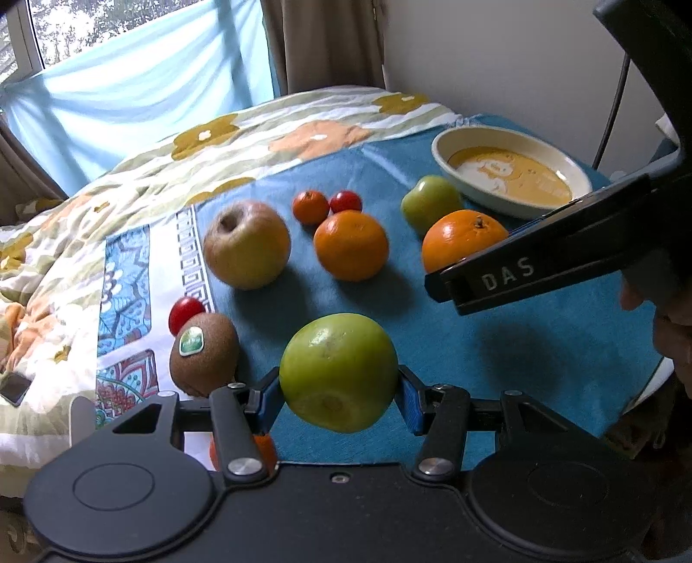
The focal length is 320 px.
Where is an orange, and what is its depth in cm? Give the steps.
Position in the image: (351, 247)
Edges: (329, 217), (374, 274)
Apparent span = sqrt((374 - 329)^2 + (274 - 217)^2) = 73 px
Actual span: about 5.5 cm
Depth = focal length * actual span / apparent span = 320 * 5.5 / 73 = 24.1 cm
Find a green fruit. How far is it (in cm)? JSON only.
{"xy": [340, 366], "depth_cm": 11.7}
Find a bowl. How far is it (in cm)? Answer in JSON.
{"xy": [505, 170], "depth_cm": 34.2}
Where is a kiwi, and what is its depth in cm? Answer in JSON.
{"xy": [205, 370], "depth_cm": 18.6}
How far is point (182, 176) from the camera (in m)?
0.835
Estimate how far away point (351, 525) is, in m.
0.047
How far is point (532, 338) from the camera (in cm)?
20.5
